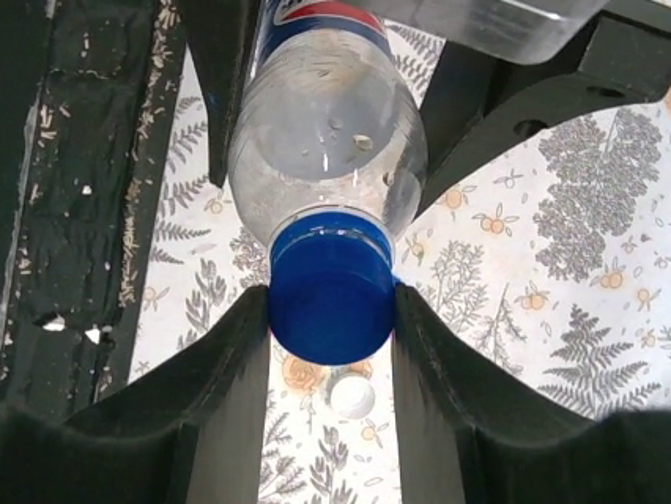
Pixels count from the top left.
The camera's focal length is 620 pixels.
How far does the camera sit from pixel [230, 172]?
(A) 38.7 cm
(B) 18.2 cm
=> (B)
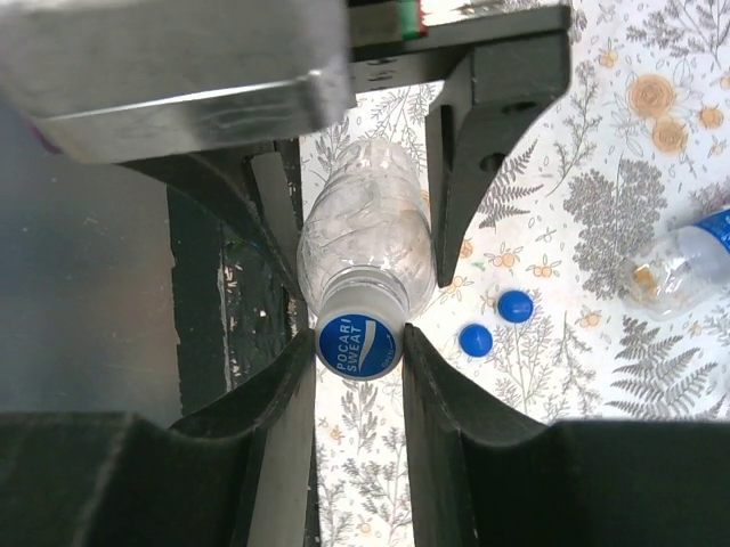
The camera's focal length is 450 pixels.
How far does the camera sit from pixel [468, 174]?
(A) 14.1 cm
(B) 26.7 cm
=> (A)
